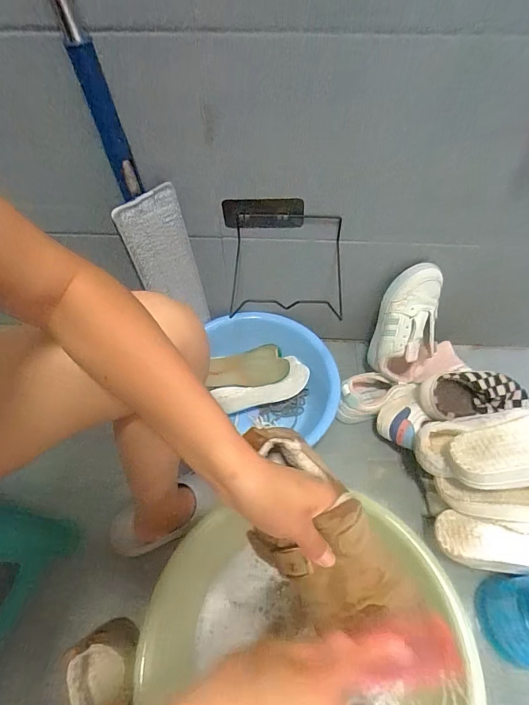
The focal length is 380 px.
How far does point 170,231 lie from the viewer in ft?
2.012

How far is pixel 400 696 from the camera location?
20.98 inches

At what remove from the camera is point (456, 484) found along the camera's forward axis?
611mm

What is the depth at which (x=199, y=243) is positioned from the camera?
710 millimetres

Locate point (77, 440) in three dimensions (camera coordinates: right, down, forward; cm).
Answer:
(-34.6, 16.3, 70.3)

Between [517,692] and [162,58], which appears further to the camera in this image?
[517,692]

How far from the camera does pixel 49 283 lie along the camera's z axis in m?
0.292

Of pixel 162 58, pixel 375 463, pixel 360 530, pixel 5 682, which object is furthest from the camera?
pixel 375 463

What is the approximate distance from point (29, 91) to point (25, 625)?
0.782 metres

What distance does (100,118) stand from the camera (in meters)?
0.486

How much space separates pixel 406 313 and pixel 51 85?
0.634 metres

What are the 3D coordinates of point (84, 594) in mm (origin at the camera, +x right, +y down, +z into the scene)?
(-302, 406, 637)

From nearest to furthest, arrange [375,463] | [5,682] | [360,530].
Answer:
[360,530] → [5,682] → [375,463]

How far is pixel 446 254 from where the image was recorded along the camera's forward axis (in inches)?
27.24

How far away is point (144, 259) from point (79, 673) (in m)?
0.588

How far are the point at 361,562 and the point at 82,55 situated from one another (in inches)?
23.65

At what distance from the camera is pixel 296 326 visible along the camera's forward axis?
80.1 cm

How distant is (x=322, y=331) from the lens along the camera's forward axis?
863 millimetres

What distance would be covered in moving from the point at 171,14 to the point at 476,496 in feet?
2.563

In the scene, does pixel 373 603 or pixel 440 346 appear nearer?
pixel 373 603

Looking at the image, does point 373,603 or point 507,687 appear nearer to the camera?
point 373,603

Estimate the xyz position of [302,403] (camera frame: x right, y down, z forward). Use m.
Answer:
(0.082, 0.110, 0.819)

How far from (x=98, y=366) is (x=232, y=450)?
13.3cm
